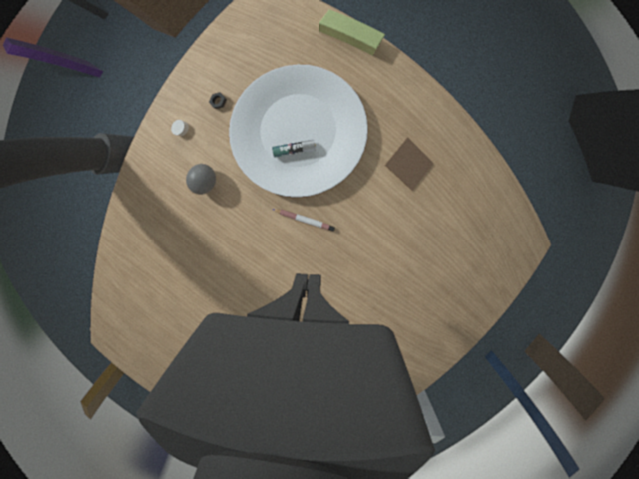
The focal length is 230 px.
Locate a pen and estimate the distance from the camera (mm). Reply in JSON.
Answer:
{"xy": [305, 220], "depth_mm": 376}

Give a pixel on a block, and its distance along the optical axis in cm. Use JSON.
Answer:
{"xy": [350, 31], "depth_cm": 26.9}

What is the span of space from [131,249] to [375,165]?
1.704 ft

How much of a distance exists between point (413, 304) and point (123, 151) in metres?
0.701

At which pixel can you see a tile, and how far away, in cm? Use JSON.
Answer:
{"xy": [409, 164], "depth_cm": 35.8}

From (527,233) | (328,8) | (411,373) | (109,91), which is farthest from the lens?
(109,91)

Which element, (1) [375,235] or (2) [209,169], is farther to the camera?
(1) [375,235]

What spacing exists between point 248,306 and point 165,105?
42.1 centimetres

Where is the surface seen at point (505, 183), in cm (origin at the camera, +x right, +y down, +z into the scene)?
(38.7, -11.7, 37.0)

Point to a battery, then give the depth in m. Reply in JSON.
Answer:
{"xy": [294, 148], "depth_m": 0.331}

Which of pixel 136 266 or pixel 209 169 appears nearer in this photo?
pixel 209 169

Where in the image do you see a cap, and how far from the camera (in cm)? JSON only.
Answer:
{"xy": [180, 128], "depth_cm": 31.7}

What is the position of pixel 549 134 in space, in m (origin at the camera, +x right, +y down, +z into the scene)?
(1.955, -0.895, 1.150)

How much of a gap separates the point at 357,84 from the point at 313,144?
5.26 inches

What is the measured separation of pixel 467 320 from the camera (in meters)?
0.461

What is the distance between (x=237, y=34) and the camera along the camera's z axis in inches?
11.21

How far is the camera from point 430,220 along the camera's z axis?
390 millimetres

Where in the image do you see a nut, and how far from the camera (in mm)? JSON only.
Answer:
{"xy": [215, 97], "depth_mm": 314}

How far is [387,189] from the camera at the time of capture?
373 mm

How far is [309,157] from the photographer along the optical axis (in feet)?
1.157

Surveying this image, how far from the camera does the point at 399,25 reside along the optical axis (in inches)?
38.60

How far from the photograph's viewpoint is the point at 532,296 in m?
1.582

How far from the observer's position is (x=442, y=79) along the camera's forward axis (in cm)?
108.9
